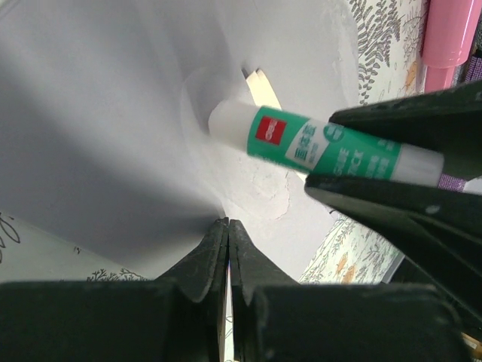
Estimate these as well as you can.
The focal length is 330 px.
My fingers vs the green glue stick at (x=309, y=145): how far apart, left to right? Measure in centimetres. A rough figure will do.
Maybe 3 centimetres to the right.
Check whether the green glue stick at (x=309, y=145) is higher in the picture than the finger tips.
Yes.
